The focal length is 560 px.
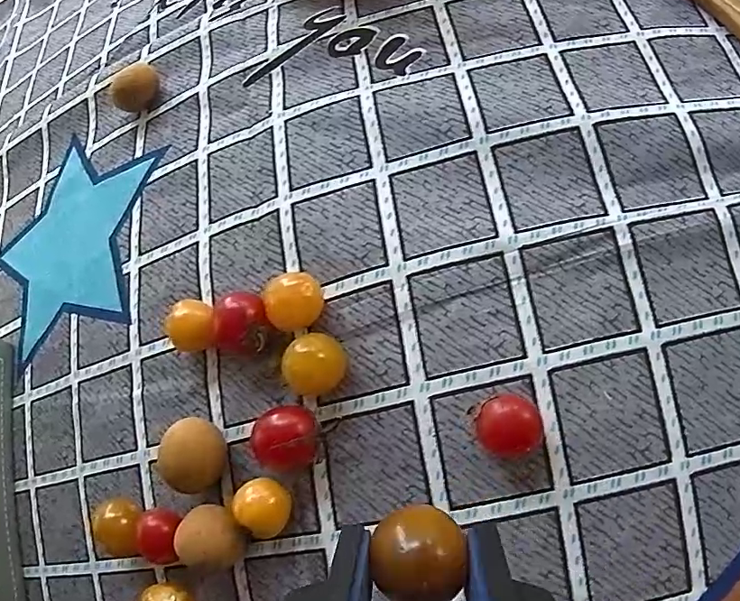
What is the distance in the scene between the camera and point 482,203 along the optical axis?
0.628 ft

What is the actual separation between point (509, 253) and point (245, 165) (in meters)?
0.117

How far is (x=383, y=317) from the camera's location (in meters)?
0.188

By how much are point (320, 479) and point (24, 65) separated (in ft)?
1.285

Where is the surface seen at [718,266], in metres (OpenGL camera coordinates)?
(0.115, 0.016, -0.160)

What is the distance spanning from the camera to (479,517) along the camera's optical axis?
160 millimetres

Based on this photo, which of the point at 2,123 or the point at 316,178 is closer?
the point at 316,178

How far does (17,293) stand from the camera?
0.260 meters

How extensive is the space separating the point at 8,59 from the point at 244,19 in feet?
0.823

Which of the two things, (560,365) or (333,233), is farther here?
(333,233)

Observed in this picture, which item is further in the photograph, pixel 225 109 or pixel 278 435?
pixel 225 109

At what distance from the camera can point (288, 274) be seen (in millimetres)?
189

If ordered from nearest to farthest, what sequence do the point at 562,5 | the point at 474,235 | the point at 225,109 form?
the point at 474,235, the point at 562,5, the point at 225,109

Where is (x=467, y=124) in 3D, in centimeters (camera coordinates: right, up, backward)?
(3.5, 6.7, -20.0)

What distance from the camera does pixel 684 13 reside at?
193 millimetres

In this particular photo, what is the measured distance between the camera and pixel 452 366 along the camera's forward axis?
176 mm

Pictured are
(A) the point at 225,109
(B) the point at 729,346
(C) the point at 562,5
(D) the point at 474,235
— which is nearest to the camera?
(B) the point at 729,346

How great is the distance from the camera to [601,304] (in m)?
0.169

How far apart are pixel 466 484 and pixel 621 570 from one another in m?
0.057

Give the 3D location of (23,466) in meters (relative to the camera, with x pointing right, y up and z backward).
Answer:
(-0.173, -0.072, -0.226)

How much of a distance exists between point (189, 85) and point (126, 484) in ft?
0.625

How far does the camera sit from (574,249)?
0.175m
